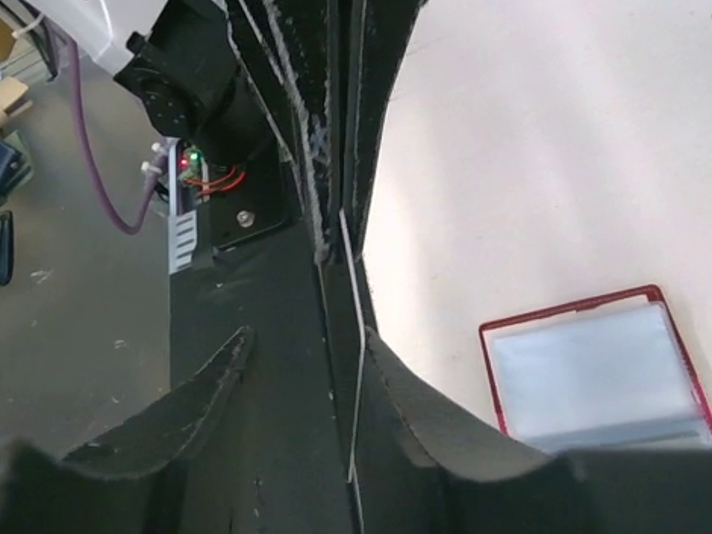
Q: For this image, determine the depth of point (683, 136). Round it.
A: About 0.38m.
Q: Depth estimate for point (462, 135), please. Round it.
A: About 0.45m.
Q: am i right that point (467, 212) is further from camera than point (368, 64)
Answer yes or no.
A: Yes.
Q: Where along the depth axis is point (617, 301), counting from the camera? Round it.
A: About 0.35m.
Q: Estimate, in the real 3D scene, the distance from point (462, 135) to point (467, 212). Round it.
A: About 0.07m.
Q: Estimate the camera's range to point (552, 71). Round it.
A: About 0.44m.
